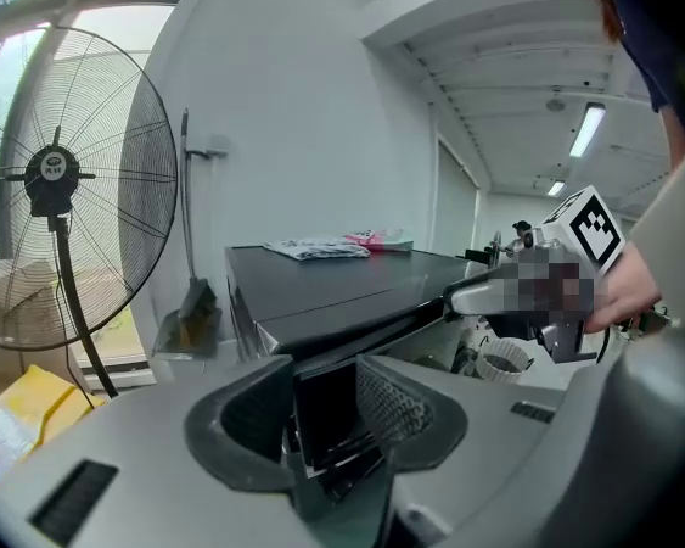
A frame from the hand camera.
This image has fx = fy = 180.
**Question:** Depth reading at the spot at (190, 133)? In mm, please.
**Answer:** 454 mm.

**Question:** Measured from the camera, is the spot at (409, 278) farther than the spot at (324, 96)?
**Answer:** Nope.

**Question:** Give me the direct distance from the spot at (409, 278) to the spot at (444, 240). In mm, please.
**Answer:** 3041 mm.

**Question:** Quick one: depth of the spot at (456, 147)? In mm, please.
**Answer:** 2426 mm.

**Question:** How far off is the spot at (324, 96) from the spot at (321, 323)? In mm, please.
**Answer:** 1236 mm.

